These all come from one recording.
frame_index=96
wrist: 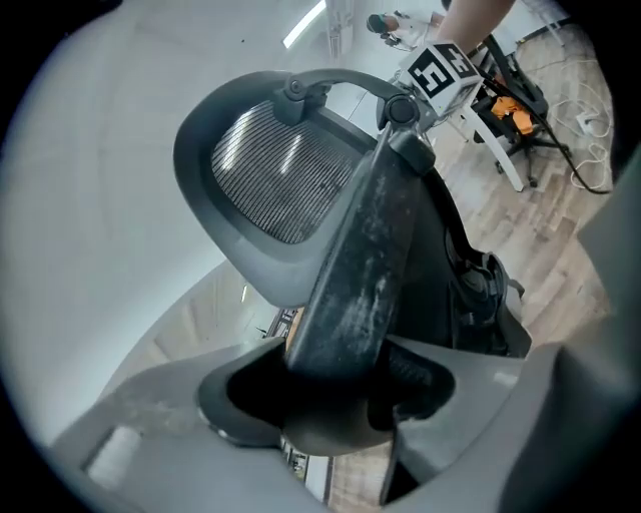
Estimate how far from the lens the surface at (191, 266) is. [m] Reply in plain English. About 1.76 m.
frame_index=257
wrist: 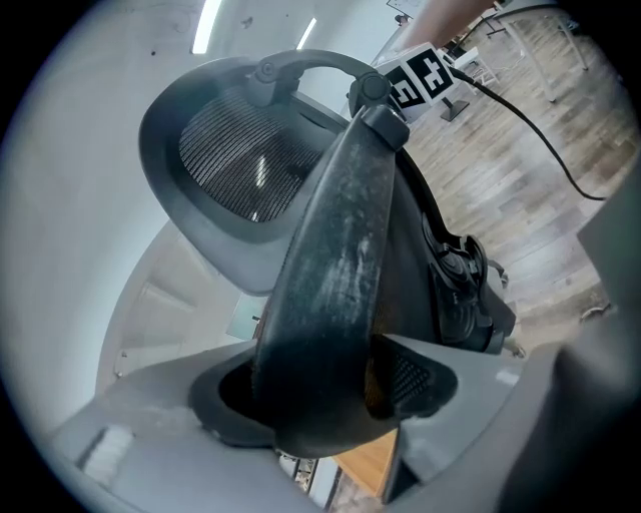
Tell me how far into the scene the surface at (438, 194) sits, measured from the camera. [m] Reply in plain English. The surface at (438, 194) sits about 1.17 m away.
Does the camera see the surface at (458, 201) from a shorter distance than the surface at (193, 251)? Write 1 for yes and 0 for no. 1
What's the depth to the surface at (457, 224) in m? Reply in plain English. Estimated at 0.91 m.
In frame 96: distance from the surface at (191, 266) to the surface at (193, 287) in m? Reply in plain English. About 0.39 m apart.
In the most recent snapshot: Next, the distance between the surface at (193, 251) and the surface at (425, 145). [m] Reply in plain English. About 5.57 m apart.
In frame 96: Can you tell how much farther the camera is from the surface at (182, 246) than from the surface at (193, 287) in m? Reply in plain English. By about 0.33 m.
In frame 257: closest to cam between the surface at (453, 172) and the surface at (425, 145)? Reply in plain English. The surface at (453, 172) is the nearer one.
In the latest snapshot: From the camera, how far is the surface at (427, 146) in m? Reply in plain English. Around 1.52 m.
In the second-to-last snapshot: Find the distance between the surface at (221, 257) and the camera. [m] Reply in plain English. 2.14 m from the camera.
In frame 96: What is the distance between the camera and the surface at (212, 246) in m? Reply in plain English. It's roughly 2.23 m from the lens.
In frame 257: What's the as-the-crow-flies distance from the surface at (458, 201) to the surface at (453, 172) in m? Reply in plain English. Roughly 0.39 m.
